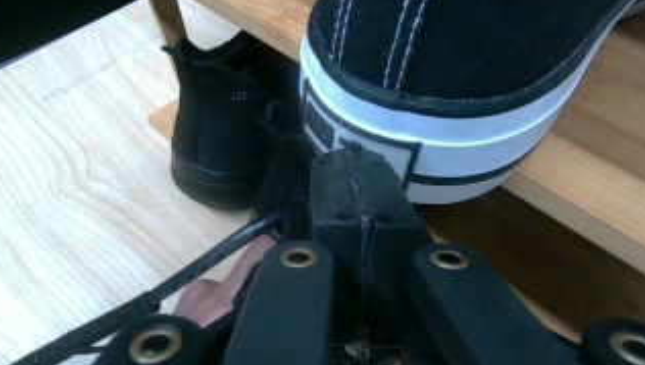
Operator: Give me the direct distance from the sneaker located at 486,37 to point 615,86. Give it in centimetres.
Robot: 7.7 cm
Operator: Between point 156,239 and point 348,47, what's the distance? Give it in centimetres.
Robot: 27.1 cm
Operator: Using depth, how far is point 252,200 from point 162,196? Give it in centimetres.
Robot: 7.9 cm
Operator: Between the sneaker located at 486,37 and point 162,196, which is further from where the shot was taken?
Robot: Point 162,196
